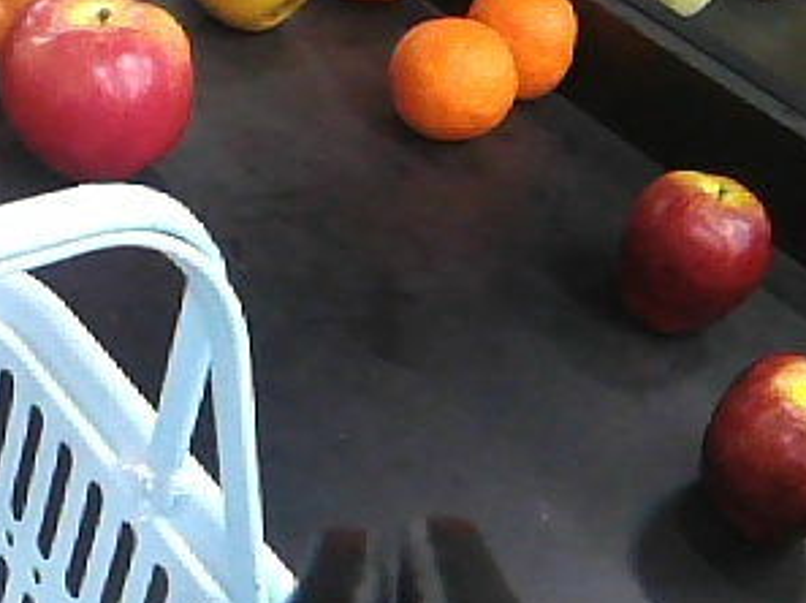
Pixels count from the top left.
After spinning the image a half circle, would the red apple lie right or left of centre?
right

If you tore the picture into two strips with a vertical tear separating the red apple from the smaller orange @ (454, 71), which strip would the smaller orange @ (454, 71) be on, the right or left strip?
right

